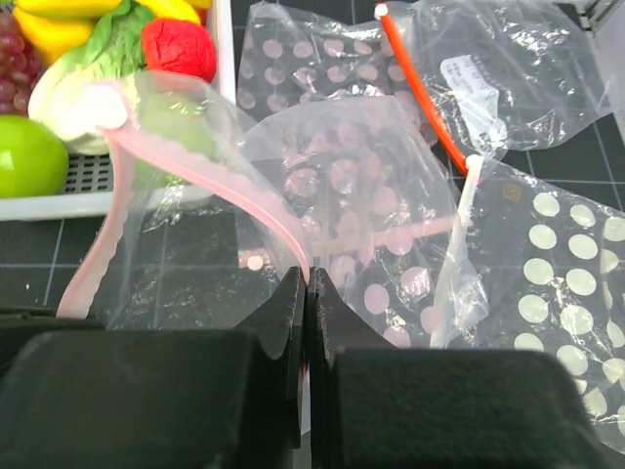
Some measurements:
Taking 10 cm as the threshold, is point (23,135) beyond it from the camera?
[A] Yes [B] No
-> A
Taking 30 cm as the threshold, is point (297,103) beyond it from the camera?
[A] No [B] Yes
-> B
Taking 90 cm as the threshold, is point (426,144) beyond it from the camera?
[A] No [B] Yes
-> A
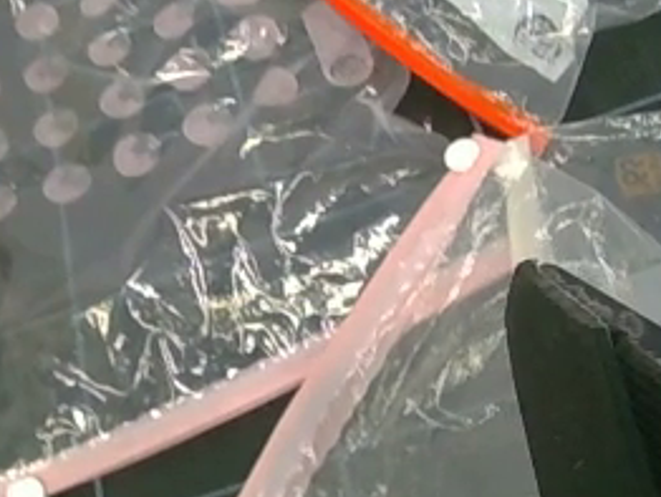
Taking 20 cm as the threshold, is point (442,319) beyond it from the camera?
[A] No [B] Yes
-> B
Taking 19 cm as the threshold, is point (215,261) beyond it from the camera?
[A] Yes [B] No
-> A
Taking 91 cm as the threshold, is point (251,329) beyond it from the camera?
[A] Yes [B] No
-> B
